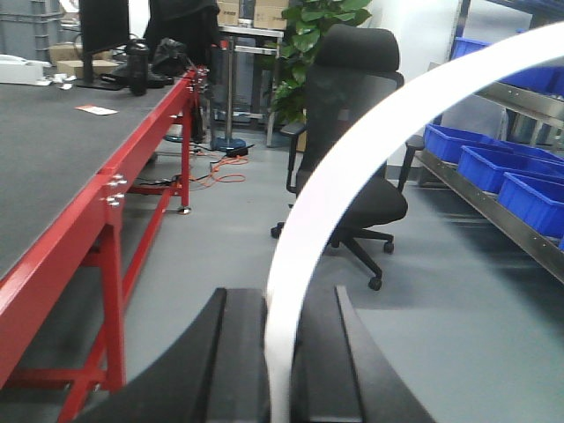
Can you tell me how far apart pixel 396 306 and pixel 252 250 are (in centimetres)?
74.0

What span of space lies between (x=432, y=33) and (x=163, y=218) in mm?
2094

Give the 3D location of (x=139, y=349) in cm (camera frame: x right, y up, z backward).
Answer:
(-48.0, -56.9, -156.4)

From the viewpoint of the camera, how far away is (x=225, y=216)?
2.54 metres

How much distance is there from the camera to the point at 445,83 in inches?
3.66

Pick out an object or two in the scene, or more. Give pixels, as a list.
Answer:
- blue bins (493,164)

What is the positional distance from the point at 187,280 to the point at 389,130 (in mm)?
1943

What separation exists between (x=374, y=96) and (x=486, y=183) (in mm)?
747

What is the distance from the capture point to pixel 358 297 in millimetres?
1942

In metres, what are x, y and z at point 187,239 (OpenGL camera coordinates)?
(-0.452, -0.254, -2.267)

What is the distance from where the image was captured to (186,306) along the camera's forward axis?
1.79 meters

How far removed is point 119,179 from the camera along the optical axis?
105.0cm

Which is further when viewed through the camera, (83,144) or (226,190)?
(226,190)

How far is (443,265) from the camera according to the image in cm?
225.4

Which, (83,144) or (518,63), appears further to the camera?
(83,144)

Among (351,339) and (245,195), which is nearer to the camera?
(351,339)

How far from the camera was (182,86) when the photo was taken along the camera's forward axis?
208.3 centimetres

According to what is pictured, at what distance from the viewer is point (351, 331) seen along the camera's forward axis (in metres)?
0.09
